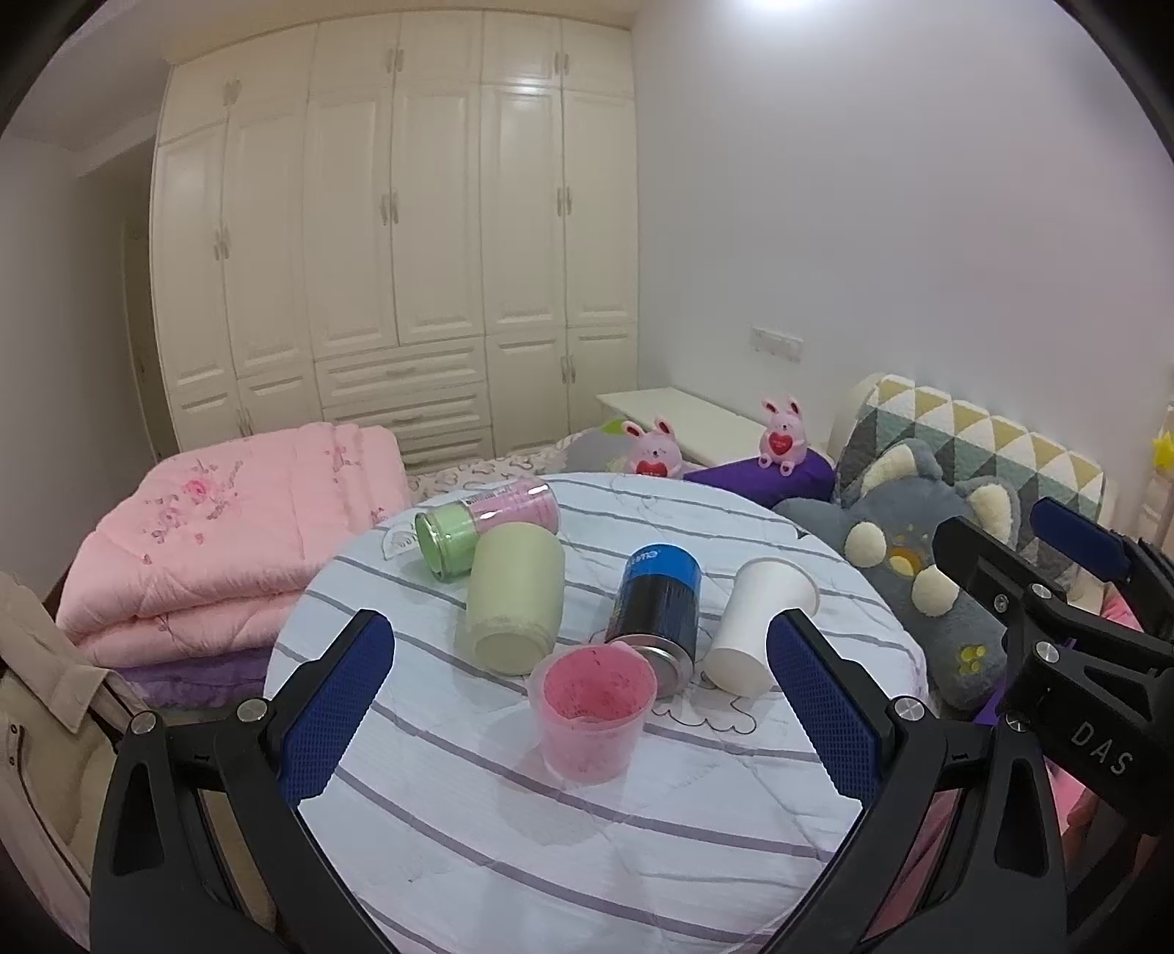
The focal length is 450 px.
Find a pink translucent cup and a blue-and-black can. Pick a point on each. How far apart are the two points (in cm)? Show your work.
Pink translucent cup: at (593, 712), depth: about 26.4 cm
Blue-and-black can: at (655, 602), depth: about 28.6 cm
Gap across the image: about 8.0 cm
Depth gap = 28.6 - 26.4 = 2.2 cm
Total distance = sqrt(gap across the image^2 + depth gap^2) = sqrt(8.0^2 + 2.2^2) = 8.3 cm
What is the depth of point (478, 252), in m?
1.752
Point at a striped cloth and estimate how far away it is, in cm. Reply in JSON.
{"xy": [515, 821], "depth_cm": 19.7}
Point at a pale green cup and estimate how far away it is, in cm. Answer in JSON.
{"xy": [515, 599], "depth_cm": 29.6}
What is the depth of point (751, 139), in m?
1.153
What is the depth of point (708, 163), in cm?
139.3
